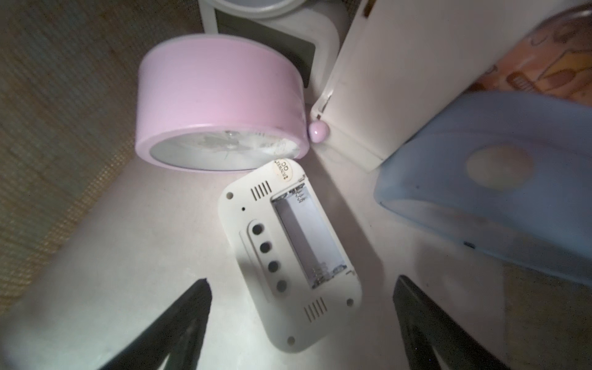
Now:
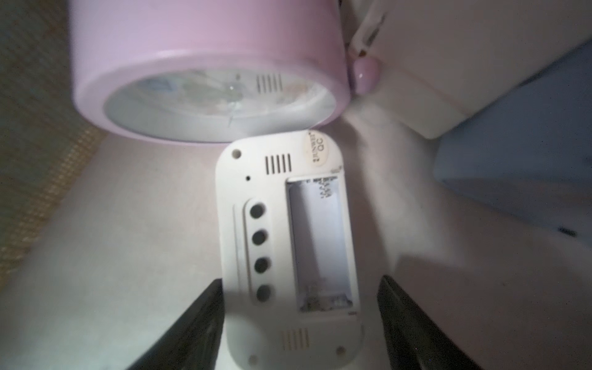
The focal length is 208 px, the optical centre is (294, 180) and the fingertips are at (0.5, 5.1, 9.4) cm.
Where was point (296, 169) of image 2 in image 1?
[274, 189]
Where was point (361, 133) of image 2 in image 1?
[324, 167]
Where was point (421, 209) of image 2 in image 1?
[372, 226]
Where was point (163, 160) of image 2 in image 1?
[171, 182]
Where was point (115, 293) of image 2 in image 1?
[121, 287]
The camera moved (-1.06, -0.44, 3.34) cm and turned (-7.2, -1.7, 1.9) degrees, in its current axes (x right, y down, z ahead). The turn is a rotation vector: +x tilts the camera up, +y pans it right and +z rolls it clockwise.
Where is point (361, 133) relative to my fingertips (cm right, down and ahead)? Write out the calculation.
Same point in image 1: (324, 167)
Lens distortion: small
With the camera's turn undone = (324, 167) rotated by (7.2, 1.7, -1.9) degrees = (330, 139)
Parallax in x = 330 − 361 = -31 px
Pixels from centre = 330 − 294 = 36 px
Depth = (focal length × move right − pixels from centre × move ahead) / parallax = (208 × (-1.06) − 36 × 3.34) / (-31) = (-220.48 − 120.24) / (-31) = -340.72 / (-31) = 11.0 cm
Right of the camera ≈ 3.5 cm
Down from the camera ≈ -2.3 cm
From the fingertips = (right, down, depth) − fingertips = (3.5, -2.3, 11.0) − (0.5, 5.1, 9.4) = (3.0, -7.4, 1.6) cm
Between the fingers? no
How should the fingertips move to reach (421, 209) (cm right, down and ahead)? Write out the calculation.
Same point in image 1: (372, 226)
Lens distortion: small
With the camera's turn undone = (372, 226) rotated by (7.2, 1.7, -1.9) degrees = (379, 197)
Parallax in x = 379 − 421 = -42 px
Pixels from centre = 379 − 294 = 85 px
Depth = (focal length × move right − pixels from centre × move ahead) / parallax = (208 × (-1.06) − 85 × 3.34) / (-42) = (-220.48 − 283.9) / (-42) = -504.38 / (-42) = 12.0 cm
Right of the camera ≈ 7.3 cm
Down from the camera ≈ 1.5 cm
From the fingertips = (right, down, depth) − fingertips = (7.3, 1.5, 12.0) − (0.5, 5.1, 9.4) = (6.8, -3.6, 2.6) cm
Between the fingers? no
